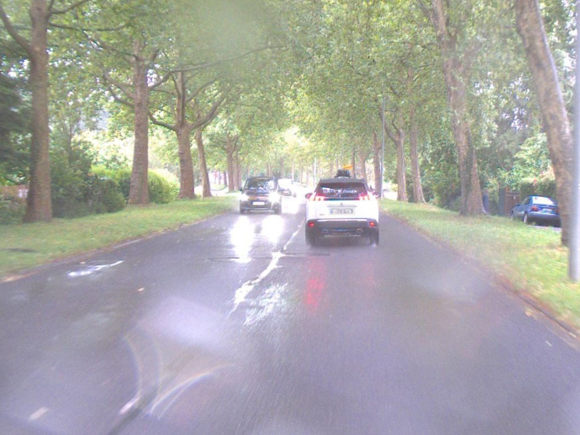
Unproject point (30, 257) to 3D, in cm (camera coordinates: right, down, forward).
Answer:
(-452, 66, 1635)

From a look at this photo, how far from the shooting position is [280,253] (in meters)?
20.2

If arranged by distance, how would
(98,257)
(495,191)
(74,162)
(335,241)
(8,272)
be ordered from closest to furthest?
(8,272) < (98,257) < (335,241) < (74,162) < (495,191)

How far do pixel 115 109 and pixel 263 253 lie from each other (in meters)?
46.0

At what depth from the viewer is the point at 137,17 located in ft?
96.2

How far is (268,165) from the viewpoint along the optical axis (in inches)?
818

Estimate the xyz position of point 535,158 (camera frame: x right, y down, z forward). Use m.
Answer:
(16.53, -3.77, 59.27)

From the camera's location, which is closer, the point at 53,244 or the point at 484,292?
the point at 484,292

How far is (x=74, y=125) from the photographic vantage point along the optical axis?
52.1m

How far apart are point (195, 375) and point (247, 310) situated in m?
3.60

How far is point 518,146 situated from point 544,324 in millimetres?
54014

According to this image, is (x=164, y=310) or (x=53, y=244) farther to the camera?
(x=53, y=244)

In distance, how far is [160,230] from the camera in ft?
86.5

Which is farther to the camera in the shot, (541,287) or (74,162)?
(74,162)

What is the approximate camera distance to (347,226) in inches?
807

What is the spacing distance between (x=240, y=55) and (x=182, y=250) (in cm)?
2720

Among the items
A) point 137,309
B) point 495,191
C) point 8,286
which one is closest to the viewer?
point 137,309

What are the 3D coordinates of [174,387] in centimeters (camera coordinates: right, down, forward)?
(-85, 121, 689)

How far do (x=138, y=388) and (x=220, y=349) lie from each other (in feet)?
5.29

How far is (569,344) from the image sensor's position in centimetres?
836

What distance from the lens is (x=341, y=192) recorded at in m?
20.6

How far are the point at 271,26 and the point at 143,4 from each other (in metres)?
14.0

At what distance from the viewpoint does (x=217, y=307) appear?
434 inches
